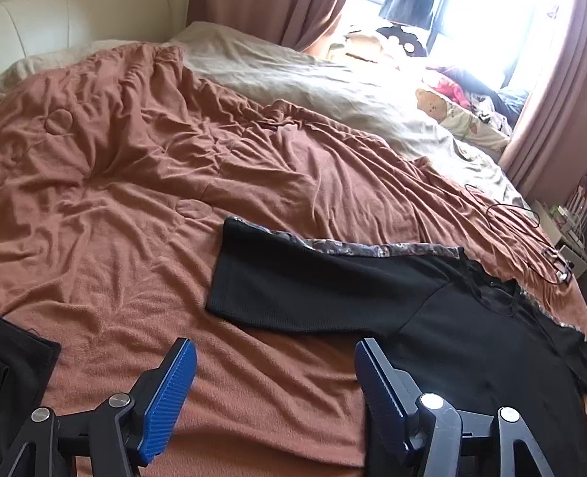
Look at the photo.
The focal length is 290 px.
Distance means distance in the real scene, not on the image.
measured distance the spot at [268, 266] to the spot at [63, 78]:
527 mm
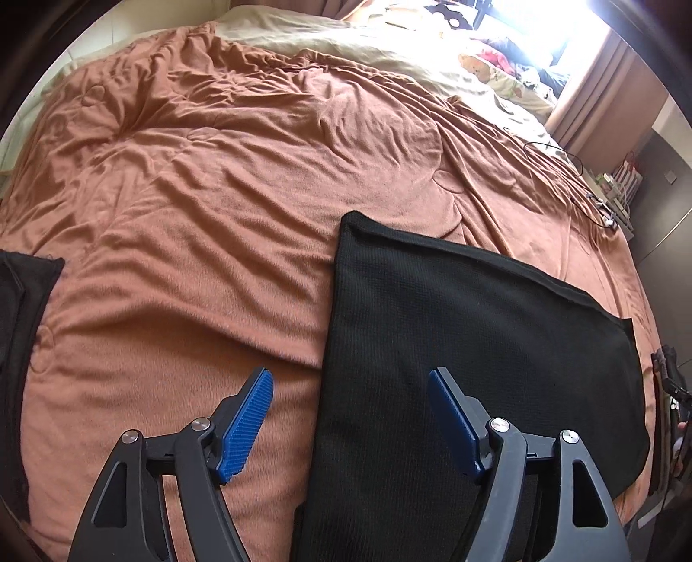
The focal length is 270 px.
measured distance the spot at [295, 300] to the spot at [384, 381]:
91 mm
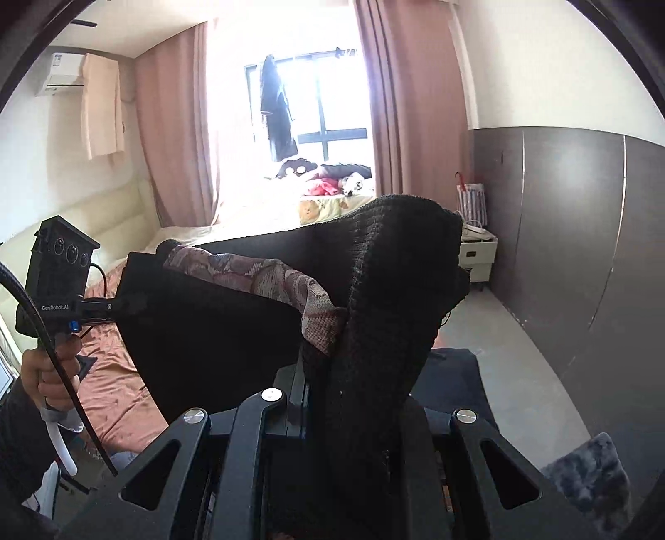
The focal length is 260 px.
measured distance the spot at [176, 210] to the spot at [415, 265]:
2294 mm
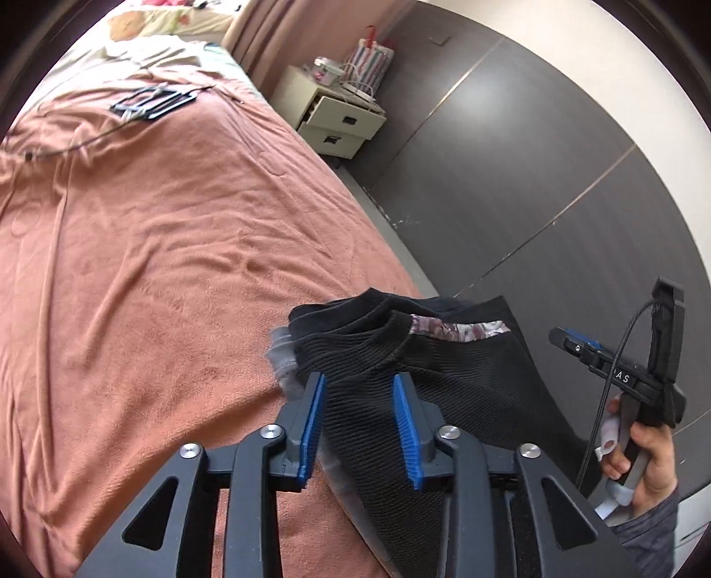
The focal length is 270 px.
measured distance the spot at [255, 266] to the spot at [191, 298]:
75 mm
